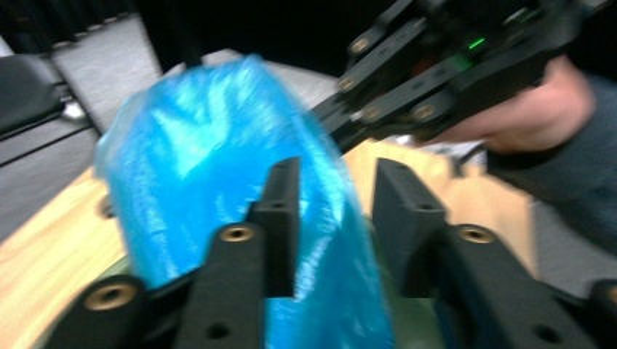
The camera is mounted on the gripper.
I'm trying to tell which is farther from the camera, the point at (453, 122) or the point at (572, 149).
point at (572, 149)

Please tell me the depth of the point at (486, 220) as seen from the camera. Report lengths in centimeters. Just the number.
40.5

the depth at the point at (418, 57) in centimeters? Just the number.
15.3

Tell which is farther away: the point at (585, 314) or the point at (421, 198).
point at (421, 198)

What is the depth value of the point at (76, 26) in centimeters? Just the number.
191.1

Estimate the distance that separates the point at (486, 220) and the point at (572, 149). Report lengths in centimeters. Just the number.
25.4

